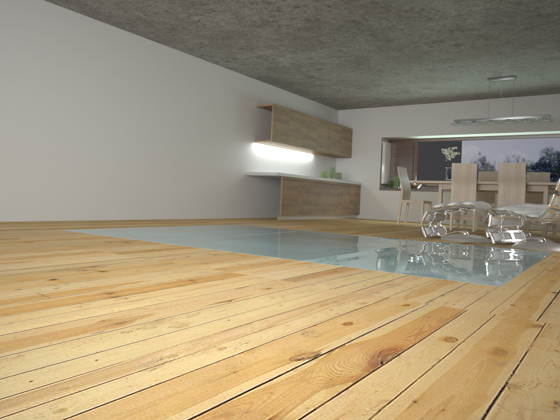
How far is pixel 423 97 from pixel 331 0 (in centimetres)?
489

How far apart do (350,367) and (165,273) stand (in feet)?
4.42

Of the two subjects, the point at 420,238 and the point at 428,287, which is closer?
the point at 428,287

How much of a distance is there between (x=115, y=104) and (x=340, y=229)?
3.31 metres

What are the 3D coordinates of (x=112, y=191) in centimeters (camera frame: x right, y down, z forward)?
(-213, -6, 619)

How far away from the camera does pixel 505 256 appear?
3712 millimetres

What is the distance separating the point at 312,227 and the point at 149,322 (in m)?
5.10

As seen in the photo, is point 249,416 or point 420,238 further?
point 420,238

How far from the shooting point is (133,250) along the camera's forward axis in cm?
307

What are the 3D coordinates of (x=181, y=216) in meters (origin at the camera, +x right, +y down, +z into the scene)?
(-1.46, 0.32, 7.18)

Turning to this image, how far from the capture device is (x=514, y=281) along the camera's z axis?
97.0 inches

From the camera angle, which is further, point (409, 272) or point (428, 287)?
point (409, 272)

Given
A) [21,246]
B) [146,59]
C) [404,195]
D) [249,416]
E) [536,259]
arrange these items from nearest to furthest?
[249,416]
[21,246]
[536,259]
[146,59]
[404,195]

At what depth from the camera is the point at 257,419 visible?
0.82m

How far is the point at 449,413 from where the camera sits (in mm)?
870

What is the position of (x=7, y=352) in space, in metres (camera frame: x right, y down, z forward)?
(-0.61, 0.35, 1.09)

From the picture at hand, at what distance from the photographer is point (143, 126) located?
6.56 m

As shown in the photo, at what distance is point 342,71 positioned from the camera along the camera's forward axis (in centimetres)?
777

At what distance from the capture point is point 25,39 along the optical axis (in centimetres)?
521

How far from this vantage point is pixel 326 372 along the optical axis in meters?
1.05

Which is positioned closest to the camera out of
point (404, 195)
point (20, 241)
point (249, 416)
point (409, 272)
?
point (249, 416)

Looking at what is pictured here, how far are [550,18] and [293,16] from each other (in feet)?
9.15

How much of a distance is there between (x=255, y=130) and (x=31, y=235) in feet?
17.3
